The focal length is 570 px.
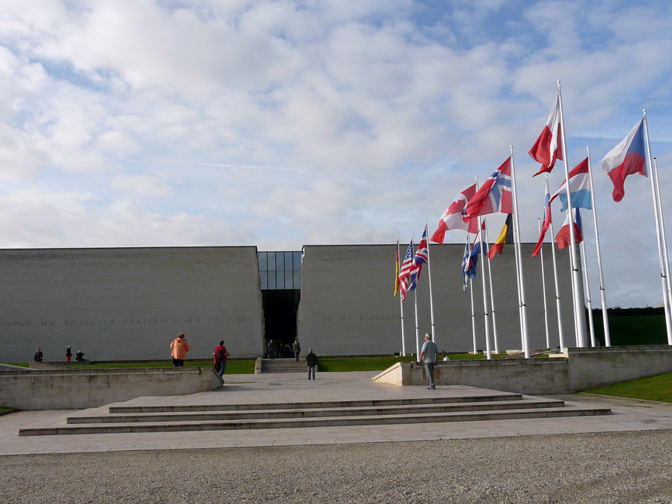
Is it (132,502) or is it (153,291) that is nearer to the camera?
(132,502)

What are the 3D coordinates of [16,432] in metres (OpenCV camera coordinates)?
(-6.49, 3.67, 11.53)

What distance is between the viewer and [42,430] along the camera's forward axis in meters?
10.7

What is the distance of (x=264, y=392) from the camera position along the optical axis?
1594cm

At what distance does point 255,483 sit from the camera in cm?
658

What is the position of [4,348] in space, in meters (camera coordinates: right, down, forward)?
(-21.90, 6.39, 37.49)

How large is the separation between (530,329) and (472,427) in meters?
32.3

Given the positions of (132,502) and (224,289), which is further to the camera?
(224,289)

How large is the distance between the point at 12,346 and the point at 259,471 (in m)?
36.8

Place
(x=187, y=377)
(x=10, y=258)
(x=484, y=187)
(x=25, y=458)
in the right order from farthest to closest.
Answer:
(x=10, y=258) > (x=484, y=187) > (x=187, y=377) > (x=25, y=458)

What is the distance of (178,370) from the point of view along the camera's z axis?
53.9 feet

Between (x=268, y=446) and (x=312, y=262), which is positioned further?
(x=312, y=262)

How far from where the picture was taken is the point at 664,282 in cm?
1913

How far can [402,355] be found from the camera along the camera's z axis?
37.2 meters

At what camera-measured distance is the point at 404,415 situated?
38.2ft

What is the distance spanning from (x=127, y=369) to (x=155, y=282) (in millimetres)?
23206

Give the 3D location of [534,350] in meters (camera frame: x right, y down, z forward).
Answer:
(12.62, 6.32, 36.82)

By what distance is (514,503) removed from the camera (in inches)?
221

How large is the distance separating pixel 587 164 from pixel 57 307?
1328 inches

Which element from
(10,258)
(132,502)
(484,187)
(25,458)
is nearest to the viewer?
(132,502)

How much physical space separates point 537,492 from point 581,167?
16.1 metres

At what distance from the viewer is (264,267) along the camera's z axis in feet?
141

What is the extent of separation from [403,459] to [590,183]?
15.1 metres
